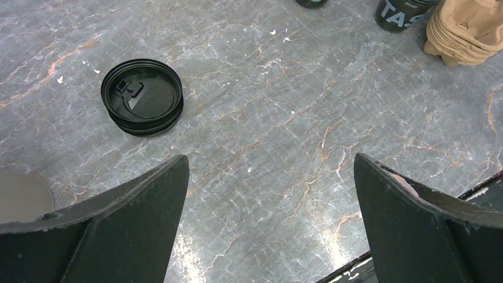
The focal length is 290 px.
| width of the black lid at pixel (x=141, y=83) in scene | 0.092 m |
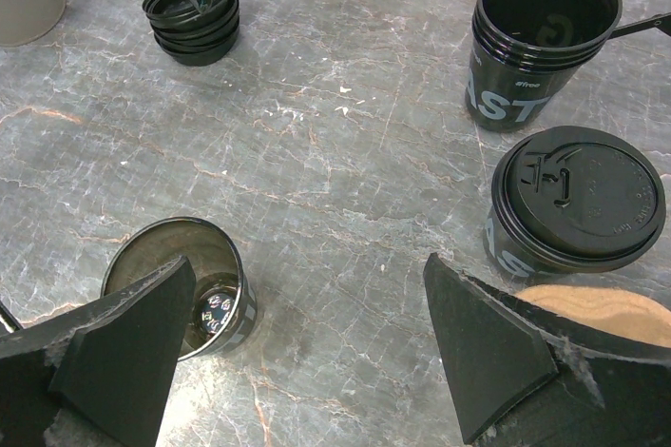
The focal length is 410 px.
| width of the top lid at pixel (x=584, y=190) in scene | 0.079 m |
